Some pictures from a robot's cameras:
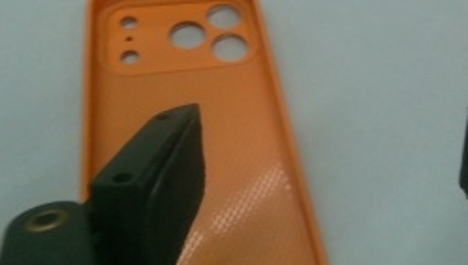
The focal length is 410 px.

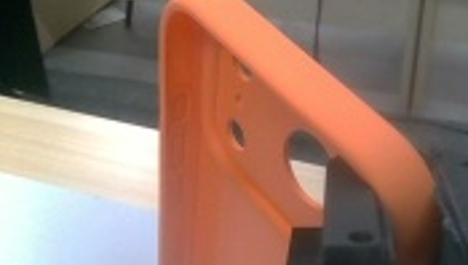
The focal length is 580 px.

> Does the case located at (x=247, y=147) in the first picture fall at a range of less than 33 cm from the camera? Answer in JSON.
{"result": true}
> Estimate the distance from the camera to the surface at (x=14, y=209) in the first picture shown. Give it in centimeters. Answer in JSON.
{"result_cm": 15.7}
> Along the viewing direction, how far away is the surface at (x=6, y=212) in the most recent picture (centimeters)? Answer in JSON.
{"result_cm": 41.3}
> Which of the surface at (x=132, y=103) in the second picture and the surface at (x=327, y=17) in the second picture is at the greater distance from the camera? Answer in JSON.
{"result": "surface at (x=132, y=103) in the second picture"}
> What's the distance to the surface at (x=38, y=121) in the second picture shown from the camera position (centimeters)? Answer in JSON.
{"result_cm": 53.4}
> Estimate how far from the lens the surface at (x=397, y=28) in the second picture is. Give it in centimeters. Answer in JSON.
{"result_cm": 144.5}
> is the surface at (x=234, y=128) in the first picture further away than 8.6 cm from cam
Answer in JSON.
{"result": true}
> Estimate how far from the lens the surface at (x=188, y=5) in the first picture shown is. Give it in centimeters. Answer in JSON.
{"result_cm": 20.0}
